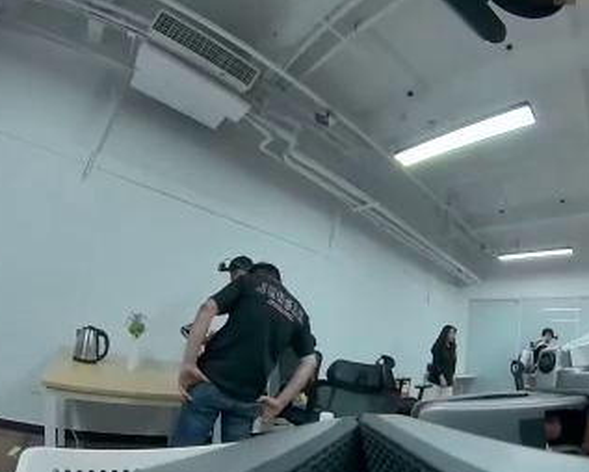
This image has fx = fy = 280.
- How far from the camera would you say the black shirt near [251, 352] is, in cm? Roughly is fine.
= 124
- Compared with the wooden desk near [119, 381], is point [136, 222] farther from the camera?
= Yes
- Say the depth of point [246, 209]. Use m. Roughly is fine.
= 3.05
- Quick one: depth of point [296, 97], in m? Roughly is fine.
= 2.86
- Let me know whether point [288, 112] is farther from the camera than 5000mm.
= No
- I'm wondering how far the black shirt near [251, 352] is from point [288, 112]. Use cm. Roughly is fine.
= 233
